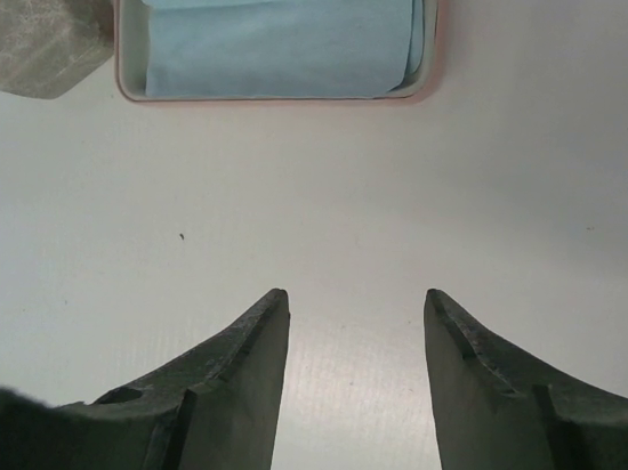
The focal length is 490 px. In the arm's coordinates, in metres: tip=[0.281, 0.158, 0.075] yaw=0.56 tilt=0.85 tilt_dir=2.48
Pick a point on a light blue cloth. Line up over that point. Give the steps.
Light blue cloth: pixel (262, 31)
Spot straight below the gripper: (413, 264)
Gap right in the picture ≈ -0.073 m
Gap up in the picture ≈ 0.105 m
Picture right, in the arm's axes = (cos(yaw), sin(yaw)) = (cos(0.56), sin(0.56)) = (0.847, 0.531)
Picture up, in the arm's axes = (-sin(yaw), cos(yaw)) = (-0.531, 0.847)
Move = gap right * picture right + gap up * picture up = -0.073 * (0.847, 0.531) + 0.105 * (-0.531, 0.847) = (-0.118, 0.050) m
Goal = tip + move = (0.281, 0.158) + (-0.118, 0.050) = (0.163, 0.208) m
Distance to move = sqrt((-0.118)^2 + 0.050^2) = 0.128 m
Lined up before moving (within 0.02 m)? 0.128 >= 0.02, so no
